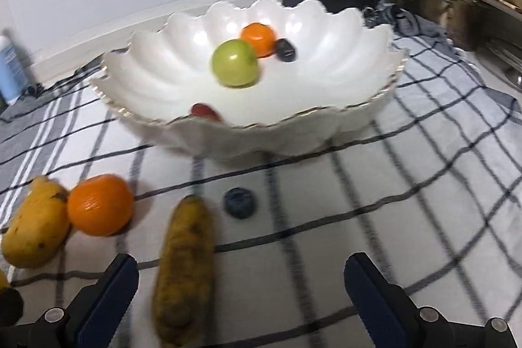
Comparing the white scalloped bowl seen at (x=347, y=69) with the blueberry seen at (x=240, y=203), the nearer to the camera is the blueberry.
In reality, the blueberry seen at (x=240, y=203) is 20 mm wide.
